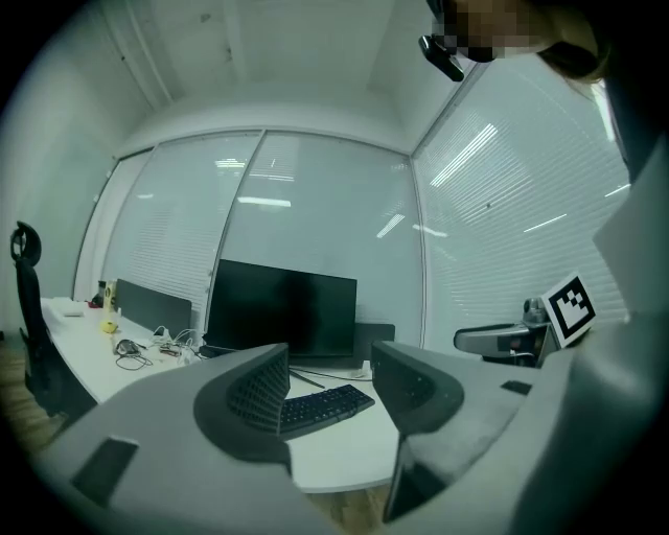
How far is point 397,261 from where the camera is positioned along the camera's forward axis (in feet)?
3.03

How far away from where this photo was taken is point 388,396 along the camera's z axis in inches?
3.52

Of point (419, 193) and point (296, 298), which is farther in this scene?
point (419, 193)

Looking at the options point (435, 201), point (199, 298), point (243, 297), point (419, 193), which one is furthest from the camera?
point (419, 193)

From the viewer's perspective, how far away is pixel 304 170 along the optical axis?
0.96 metres

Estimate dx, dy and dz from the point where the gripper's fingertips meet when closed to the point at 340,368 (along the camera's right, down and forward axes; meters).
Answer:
(0.020, 0.454, 0.598)

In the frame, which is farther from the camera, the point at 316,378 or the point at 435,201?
the point at 435,201

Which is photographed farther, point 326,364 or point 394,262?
point 394,262

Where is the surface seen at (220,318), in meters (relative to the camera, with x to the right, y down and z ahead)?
(-0.432, 0.194, 0.504)

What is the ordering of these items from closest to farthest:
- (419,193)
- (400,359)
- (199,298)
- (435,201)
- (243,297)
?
(400,359) → (243,297) → (199,298) → (435,201) → (419,193)

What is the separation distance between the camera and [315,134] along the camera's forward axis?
103.6 centimetres

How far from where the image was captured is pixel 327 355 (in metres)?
0.61

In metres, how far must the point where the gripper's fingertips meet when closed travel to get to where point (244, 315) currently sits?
0.57

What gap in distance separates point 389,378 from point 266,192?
1065mm

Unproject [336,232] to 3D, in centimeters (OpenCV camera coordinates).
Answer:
(0.8, -20.0, 90.0)

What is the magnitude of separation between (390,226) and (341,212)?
0.33 m

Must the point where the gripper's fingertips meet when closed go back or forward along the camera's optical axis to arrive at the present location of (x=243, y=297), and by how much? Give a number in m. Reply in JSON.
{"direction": "forward", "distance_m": 0.441}

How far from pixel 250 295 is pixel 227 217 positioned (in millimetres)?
561

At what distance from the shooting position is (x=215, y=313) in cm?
50.2

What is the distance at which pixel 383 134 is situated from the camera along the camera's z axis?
3.804 feet

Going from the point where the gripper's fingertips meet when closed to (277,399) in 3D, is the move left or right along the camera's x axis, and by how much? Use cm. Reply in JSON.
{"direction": "left", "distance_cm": 4.8}

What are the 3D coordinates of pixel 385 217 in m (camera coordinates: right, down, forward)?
(0.329, -0.320, 0.975)

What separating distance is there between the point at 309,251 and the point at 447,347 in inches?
35.55

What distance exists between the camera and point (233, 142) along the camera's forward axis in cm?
92.6

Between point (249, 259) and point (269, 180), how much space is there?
53.8 centimetres

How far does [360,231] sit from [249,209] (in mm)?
680

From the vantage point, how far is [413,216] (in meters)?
1.02
